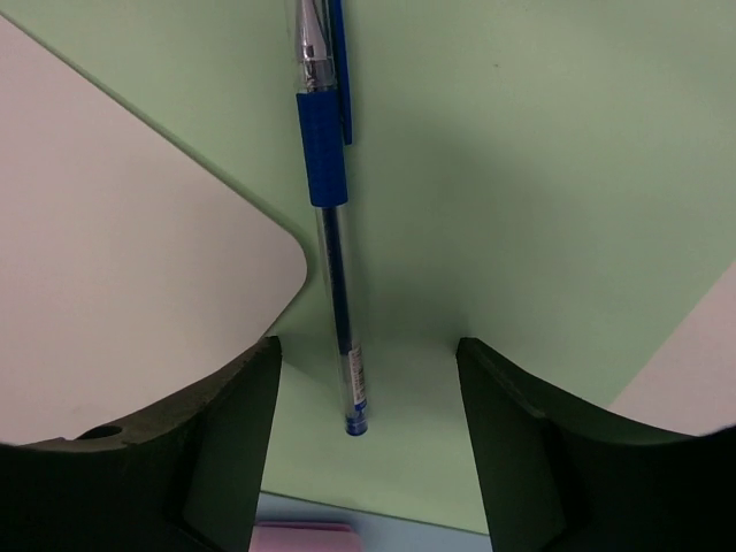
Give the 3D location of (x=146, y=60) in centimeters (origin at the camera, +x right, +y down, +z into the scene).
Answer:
(-5.9, -5.7, 11.6)

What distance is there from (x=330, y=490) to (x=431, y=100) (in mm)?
150

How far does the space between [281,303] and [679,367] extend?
13.7 cm

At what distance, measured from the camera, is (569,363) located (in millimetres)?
154

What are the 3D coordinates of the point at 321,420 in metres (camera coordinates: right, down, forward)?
(-0.019, 0.052, 0.166)

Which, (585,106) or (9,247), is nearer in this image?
(585,106)

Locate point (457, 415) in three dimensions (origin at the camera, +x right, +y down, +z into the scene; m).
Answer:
(0.030, 0.050, 0.164)

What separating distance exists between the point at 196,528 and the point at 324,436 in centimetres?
9.3

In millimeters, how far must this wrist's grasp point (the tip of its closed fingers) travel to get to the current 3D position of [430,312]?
24

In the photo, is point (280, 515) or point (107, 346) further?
point (280, 515)

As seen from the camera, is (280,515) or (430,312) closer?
(430,312)

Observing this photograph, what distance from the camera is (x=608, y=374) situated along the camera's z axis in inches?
6.11

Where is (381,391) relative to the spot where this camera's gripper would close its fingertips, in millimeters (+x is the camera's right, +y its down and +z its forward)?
(5, 16, 11)

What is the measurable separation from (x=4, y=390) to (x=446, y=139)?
0.583ft

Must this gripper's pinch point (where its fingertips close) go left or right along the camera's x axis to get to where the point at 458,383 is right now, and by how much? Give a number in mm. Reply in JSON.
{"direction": "right", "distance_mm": 31}

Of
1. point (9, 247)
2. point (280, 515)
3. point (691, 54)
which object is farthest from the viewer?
point (280, 515)

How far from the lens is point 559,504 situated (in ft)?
0.23

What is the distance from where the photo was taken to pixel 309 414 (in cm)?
16.5

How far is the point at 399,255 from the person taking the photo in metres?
0.14

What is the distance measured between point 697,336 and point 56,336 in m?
0.21

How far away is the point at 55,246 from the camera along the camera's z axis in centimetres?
13.9

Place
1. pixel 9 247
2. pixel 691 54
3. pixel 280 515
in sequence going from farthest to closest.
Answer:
pixel 280 515, pixel 9 247, pixel 691 54

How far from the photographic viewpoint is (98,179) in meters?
0.13

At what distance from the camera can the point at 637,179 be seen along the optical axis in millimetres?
127

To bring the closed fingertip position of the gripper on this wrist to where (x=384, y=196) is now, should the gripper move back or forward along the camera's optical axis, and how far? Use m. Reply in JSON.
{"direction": "back", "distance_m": 0.019}

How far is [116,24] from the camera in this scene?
0.11m

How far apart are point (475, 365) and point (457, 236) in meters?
0.04
